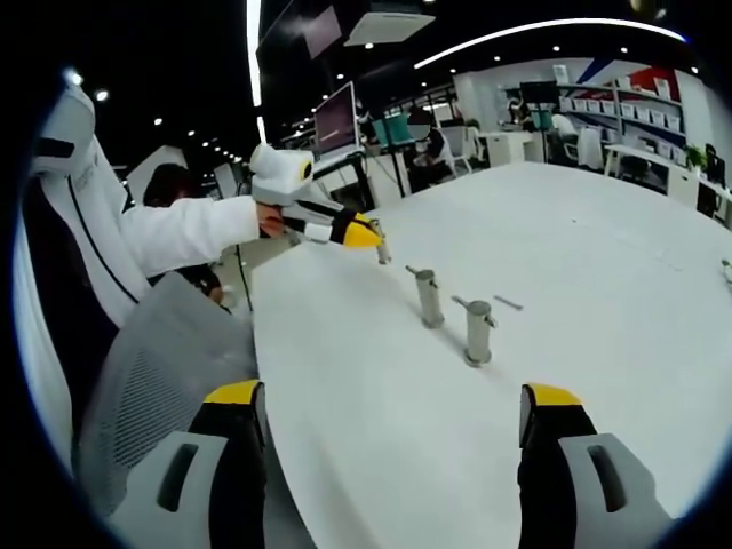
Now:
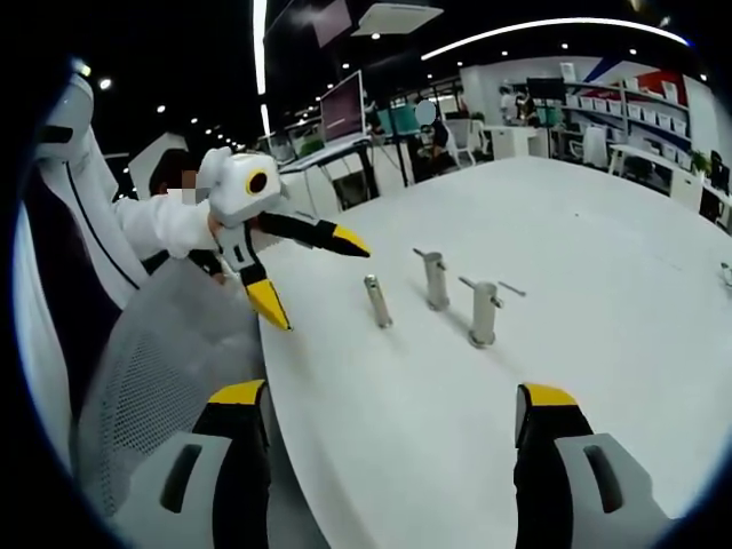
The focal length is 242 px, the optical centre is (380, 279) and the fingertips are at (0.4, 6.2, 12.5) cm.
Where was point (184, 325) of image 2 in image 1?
[181, 341]
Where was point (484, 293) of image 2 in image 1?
[477, 312]
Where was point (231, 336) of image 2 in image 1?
[228, 353]
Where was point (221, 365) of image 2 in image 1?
[218, 380]
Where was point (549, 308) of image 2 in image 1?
[546, 321]
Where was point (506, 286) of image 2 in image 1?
[502, 300]
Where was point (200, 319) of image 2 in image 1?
[197, 335]
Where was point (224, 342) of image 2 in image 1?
[221, 358]
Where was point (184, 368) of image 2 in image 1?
[183, 382]
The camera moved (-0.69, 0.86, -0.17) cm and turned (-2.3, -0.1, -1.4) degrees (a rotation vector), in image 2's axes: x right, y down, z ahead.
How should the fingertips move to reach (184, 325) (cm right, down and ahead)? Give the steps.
Same point in image 1: (181, 341)
Lens distortion: too large to triangulate
Depth ≈ 20.9 cm
Right of the camera ≈ -22.8 cm
Down from the camera ≈ 5.4 cm
From the fingertips = (right, down, depth) - fingertips = (-22.8, 5.4, 20.9) - (0.4, 6.2, 12.5) = (-23.2, -0.8, 8.4) cm
Between the fingers? no
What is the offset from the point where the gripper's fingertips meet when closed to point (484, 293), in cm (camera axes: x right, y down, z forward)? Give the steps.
Same point in image 1: (477, 312)
Lens distortion: too large to triangulate
Depth ≈ 17.6 cm
Right of the camera ≈ 8.0 cm
Down from the camera ≈ 1.1 cm
From the fingertips = (right, down, depth) - fingertips = (8.0, 1.1, 17.6) - (0.4, 6.2, 12.5) = (7.6, -5.1, 5.1) cm
Between the fingers? no
